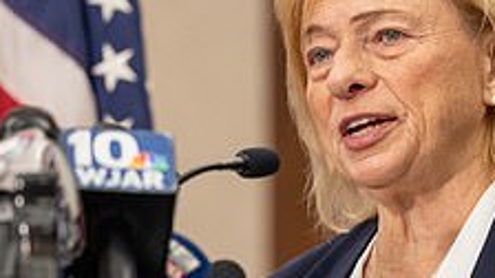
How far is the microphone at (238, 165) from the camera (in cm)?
290.6
